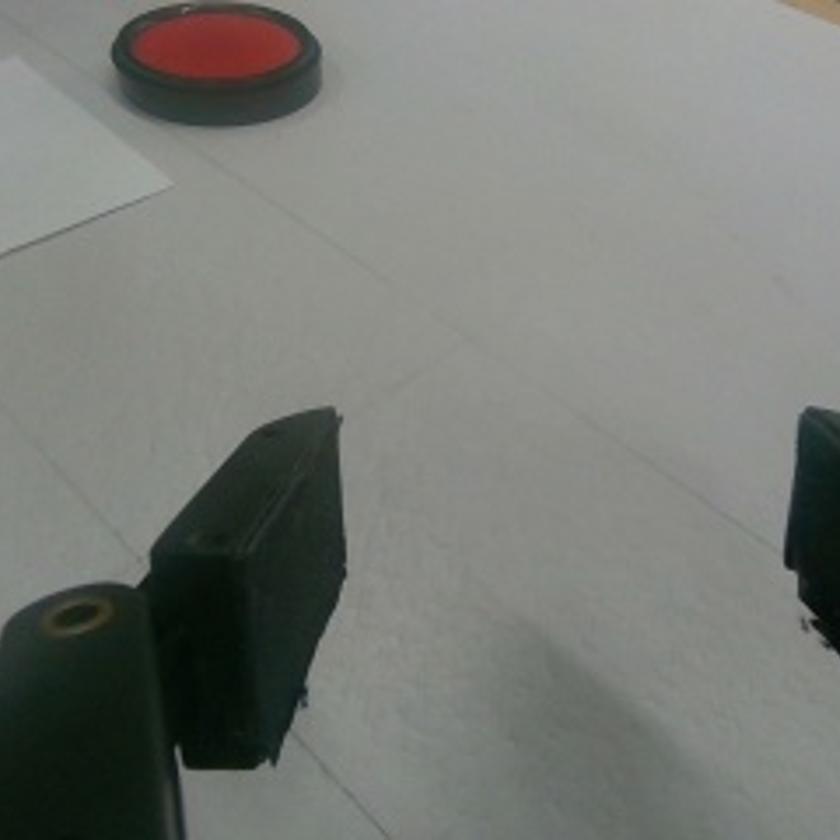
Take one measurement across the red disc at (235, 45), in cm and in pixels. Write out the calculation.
Real size: about 5.4 cm
Opposite edges: (134, 45), (299, 45)
Size in pixels = 299 - 134 = 165 px
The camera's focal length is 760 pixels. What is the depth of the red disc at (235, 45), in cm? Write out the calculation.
Distance from the camera = focal length * real size / size in pixels = 760 * 5.4 / 165 = 24.9 cm
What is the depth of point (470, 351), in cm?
19.0
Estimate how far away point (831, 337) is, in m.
0.21
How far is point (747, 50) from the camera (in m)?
0.33
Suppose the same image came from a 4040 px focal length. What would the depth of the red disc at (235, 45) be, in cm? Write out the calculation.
Distance from the camera = focal length * real size / size in pixels = 4040 * 5.4 / 165 = 132.2 cm
